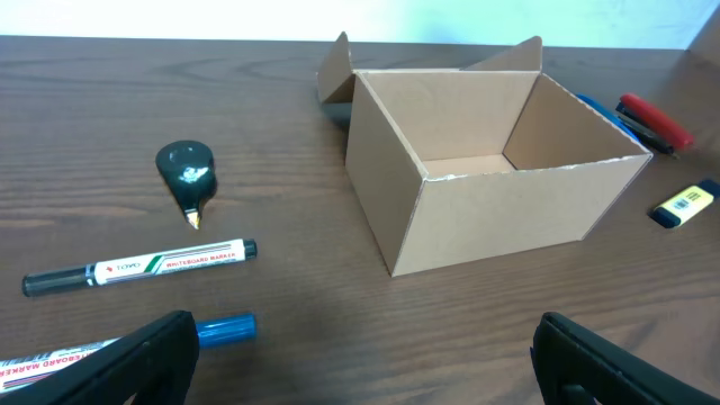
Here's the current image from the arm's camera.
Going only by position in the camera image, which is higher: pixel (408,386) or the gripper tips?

the gripper tips

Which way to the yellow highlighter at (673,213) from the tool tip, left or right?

right

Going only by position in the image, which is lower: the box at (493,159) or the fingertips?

the fingertips

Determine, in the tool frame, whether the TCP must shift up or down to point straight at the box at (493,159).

down

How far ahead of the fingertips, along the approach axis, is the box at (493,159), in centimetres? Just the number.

31.9

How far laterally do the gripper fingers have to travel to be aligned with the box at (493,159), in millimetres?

right by 146

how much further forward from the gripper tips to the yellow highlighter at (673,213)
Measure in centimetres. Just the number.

24.8

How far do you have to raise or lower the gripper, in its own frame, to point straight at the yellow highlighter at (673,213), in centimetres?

down by 9.5

